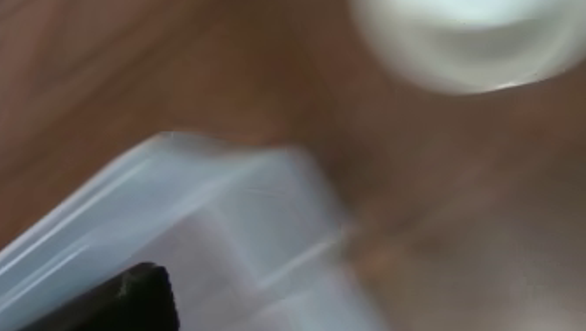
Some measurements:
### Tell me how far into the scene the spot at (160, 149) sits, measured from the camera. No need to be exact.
16 in

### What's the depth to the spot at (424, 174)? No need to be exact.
13 in

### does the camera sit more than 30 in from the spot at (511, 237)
No

